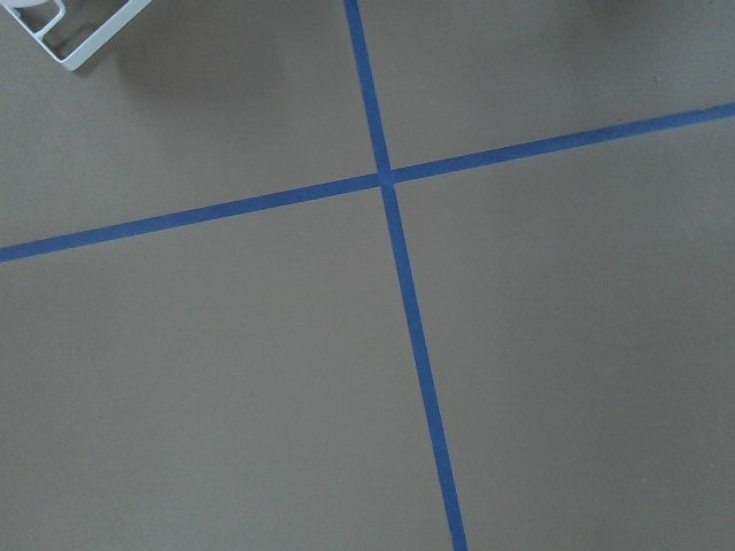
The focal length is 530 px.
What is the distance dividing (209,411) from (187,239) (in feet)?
0.39

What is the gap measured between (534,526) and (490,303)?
15.6cm

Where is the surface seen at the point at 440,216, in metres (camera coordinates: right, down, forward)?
(0.051, -0.044, 0.375)

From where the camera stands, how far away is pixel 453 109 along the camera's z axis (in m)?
0.38

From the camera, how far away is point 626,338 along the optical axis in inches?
14.69

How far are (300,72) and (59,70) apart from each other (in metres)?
0.17

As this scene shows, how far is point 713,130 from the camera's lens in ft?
1.25

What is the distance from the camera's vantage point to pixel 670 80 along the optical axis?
15.02 inches

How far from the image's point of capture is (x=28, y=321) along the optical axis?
0.37 m

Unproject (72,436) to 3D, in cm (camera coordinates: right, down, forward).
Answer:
(-20.2, 10.8, 36.4)

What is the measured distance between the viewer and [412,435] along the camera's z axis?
368 mm

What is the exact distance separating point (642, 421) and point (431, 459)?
0.15 m

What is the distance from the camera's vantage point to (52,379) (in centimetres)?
36.5

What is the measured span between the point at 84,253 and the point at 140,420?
12.2 centimetres

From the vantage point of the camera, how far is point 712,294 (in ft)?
1.23

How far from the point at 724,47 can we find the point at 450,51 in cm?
19.9

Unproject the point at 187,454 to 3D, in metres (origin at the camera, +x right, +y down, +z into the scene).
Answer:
(-0.123, 0.120, 0.365)

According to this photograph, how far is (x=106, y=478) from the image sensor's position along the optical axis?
14.32 inches
